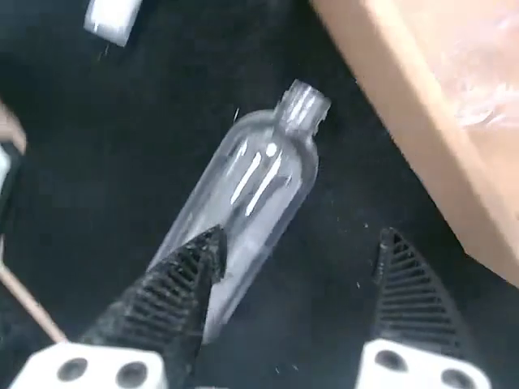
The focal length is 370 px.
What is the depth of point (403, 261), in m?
0.110
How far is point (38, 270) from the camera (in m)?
0.186
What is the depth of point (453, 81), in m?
0.167
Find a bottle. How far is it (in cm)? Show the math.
Position in the image: (258, 177)
Edge pixels: (200, 179), (283, 230)
Span in pixels = sqrt((283 - 200)**2 + (230 - 179)**2) = 97 px
Real span ~ 4.8 cm
Depth = focal length * real span / span in pixels = 370 * 4.8 / 97 = 18.3 cm
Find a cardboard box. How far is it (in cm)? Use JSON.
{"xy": [390, 40], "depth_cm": 11.2}
